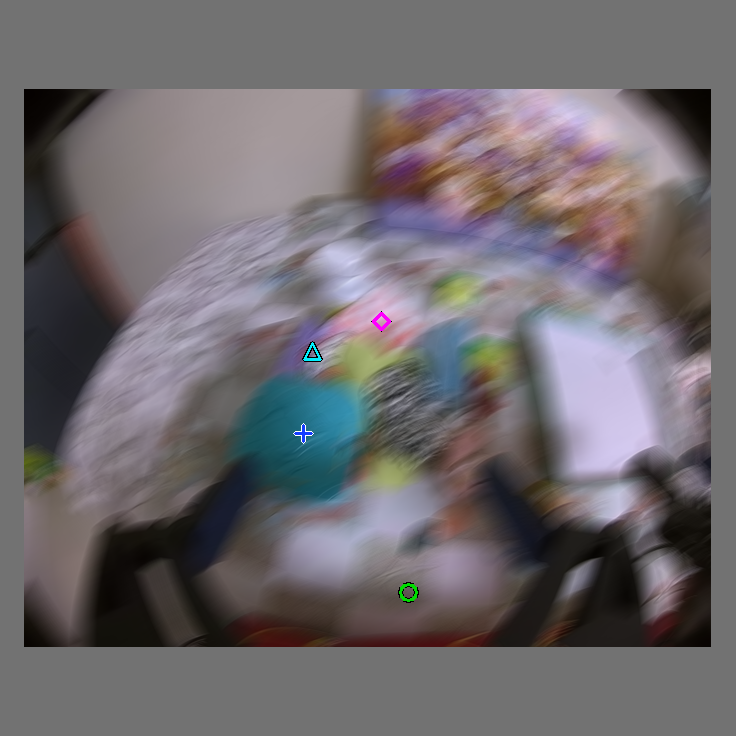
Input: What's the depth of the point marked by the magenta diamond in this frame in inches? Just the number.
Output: 12
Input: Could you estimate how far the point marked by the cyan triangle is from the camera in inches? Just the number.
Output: 10
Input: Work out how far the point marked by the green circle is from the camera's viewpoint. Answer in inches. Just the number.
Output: 7
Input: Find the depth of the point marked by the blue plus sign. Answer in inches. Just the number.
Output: 6
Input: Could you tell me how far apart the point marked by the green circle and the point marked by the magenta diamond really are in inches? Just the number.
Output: 11
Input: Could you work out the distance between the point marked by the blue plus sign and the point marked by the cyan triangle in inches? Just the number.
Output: 4
